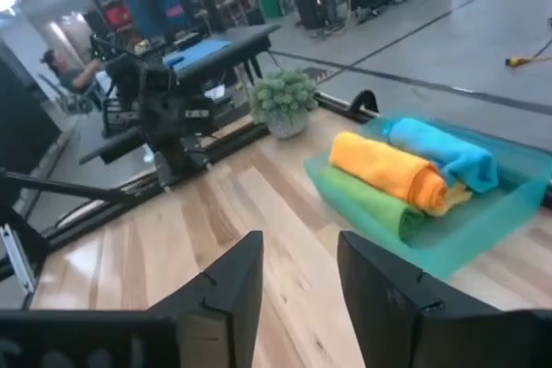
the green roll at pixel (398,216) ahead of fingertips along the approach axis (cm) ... 24.7
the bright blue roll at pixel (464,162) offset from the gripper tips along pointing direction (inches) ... 11.2
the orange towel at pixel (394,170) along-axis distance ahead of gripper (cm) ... 30.0
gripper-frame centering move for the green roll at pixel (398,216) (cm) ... 13.8 right and 11.0 down
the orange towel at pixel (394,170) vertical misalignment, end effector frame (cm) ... 7.3 down
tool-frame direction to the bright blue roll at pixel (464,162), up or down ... down
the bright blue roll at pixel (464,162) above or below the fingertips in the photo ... above
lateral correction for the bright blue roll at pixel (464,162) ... right
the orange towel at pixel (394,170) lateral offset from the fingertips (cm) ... 14.7 right
